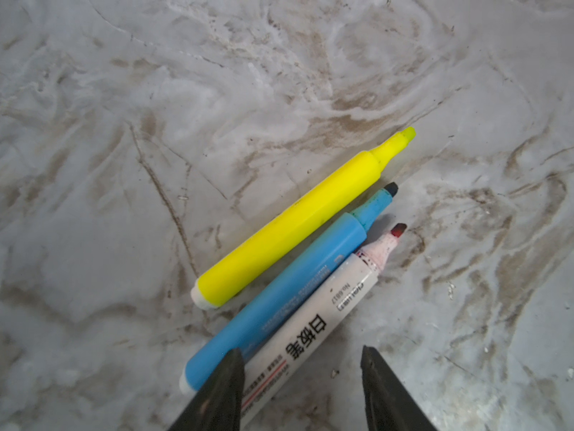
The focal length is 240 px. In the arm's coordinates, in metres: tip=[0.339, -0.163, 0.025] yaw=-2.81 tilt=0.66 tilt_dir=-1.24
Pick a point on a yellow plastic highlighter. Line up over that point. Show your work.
Yellow plastic highlighter: at (301, 220)
Spot straight below the gripper: (306, 358)
Offset right in the image ≈ -0.003 m
Offset up in the image ≈ 0.054 m
Image right, in the arm's axes = (cos(yaw), sin(yaw)) = (cos(-2.81), sin(-2.81)) = (-0.946, -0.326)
Image up, in the arm's axes = (-sin(yaw), cos(yaw)) = (0.326, -0.946)
Move = offset right × image right + offset up × image up = -0.003 × (-0.946, -0.326) + 0.054 × (0.326, -0.946) = (0.020, -0.050) m
New position = tip + move = (0.339, -0.163) + (0.020, -0.050) = (0.359, -0.213) m
Length of the move = √(0.020² + (-0.050)²) = 0.054 m
Lined up to begin with (within 0.02 m)? 0.054 ≥ 0.02, so no
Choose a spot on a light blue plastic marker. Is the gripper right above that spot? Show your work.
Light blue plastic marker: at (282, 295)
Spot straight below the gripper: (306, 358)
Offset right in the image ≈ -0.010 m
Offset up in the image ≈ 0.023 m
Image right, in the arm's axes = (cos(yaw), sin(yaw)) = (cos(-2.81), sin(-2.81)) = (-0.946, -0.326)
Image up, in the arm's axes = (-sin(yaw), cos(yaw)) = (0.326, -0.946)
Move = offset right × image right + offset up × image up = -0.010 × (-0.946, -0.326) + 0.023 × (0.326, -0.946) = (0.017, -0.018) m
New position = tip + move = (0.339, -0.163) + (0.017, -0.018) = (0.356, -0.181) m
Length of the move = √(0.017² + (-0.018)²) = 0.025 m
Lined up (within 0.02 m)? 0.025 ≥ 0.02, so no
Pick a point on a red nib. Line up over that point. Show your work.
Red nib: at (399, 230)
Spot straight below the gripper: (306, 358)
Offset right in the image ≈ 0.044 m
Offset up in the image ≈ 0.050 m
Image right, in the arm's axes = (cos(yaw), sin(yaw)) = (cos(-2.81), sin(-2.81)) = (-0.946, -0.326)
Image up, in the arm's axes = (-sin(yaw), cos(yaw)) = (0.326, -0.946)
Move = offset right × image right + offset up × image up = 0.044 × (-0.946, -0.326) + 0.050 × (0.326, -0.946) = (-0.025, -0.062) m
New position = tip + move = (0.339, -0.163) + (-0.025, -0.062) = (0.314, -0.225) m
Length of the move = √((-0.025)² + (-0.062)²) = 0.067 m
Lined up to begin with (within 0.02 m)? 0.067 ≥ 0.02, so no
